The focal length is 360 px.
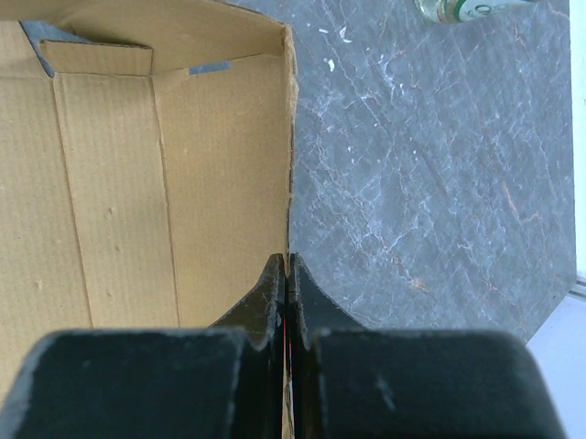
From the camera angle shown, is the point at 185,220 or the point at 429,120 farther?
the point at 429,120

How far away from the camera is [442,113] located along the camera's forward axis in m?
0.34

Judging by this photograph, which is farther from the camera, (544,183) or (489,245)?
(544,183)

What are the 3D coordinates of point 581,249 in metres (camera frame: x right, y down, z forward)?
(0.475, 0.048, 0.578)

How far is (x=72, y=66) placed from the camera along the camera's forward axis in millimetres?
180

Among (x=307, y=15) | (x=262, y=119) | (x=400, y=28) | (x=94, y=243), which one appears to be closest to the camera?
(x=262, y=119)

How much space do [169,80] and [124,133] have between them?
0.127 feet

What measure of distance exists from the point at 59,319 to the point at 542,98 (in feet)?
1.72

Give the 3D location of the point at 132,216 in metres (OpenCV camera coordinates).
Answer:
(-0.094, -0.002, 0.210)

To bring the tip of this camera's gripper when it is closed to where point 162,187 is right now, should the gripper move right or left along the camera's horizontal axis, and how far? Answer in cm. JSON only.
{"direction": "left", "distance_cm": 7.5}

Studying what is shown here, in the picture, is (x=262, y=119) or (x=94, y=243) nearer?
(x=262, y=119)

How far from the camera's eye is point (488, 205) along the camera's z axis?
1.339 feet

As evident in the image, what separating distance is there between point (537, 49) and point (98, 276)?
0.49 meters

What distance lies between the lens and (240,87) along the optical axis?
182mm

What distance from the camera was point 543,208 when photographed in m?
0.48

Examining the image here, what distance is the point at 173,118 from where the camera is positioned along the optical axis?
0.20 meters

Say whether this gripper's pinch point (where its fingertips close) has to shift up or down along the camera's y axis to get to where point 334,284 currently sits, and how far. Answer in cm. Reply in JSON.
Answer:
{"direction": "down", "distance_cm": 3.8}

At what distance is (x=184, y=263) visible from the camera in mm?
223

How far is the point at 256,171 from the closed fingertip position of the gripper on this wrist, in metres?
0.06

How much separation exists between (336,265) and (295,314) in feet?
0.72

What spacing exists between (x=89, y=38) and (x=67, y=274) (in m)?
0.13

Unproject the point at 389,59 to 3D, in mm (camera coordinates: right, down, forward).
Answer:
(80, -130, 288)

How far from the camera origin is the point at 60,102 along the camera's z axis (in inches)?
7.20

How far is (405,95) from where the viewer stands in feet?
1.00

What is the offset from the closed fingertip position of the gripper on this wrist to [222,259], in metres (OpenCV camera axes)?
(-0.038, 0.005, 0.061)

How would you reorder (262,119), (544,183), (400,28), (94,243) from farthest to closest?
(544,183)
(400,28)
(94,243)
(262,119)
